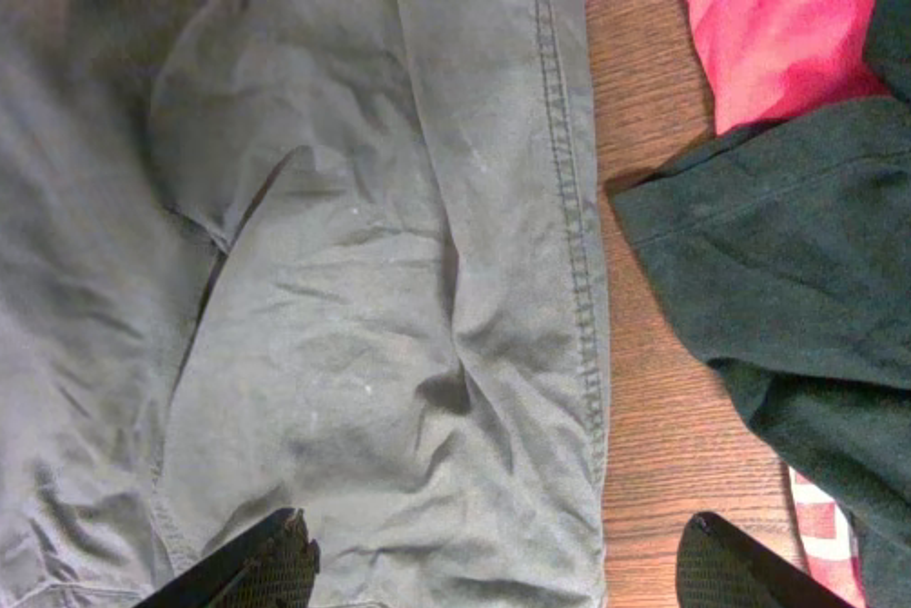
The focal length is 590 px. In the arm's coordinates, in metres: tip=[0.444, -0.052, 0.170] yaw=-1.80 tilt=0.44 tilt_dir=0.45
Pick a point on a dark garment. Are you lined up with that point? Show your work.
Dark garment: pixel (855, 238)
Spot straight below the gripper: (604, 377)
Offset right in the image ~ 0.090 m
Offset up in the image ~ 0.056 m
Image right, in the arm's axes = (cos(yaw), sin(yaw)) = (cos(-1.80), sin(-1.80)) = (-0.227, -0.974)
Image up, in the arm's axes = (-sin(yaw), cos(yaw)) = (0.974, -0.227)
Move = offset right * image right + offset up * image up = 0.090 * (-0.227, -0.974) + 0.056 * (0.974, -0.227) = (0.034, -0.100) m
New position = tip + move = (0.444, -0.052) + (0.034, -0.100) = (0.478, -0.152) m
Length of the move = sqrt(0.034**2 + (-0.100)**2) = 0.106 m
Lined up (within 0.02 m)? 0.106 >= 0.02, so no
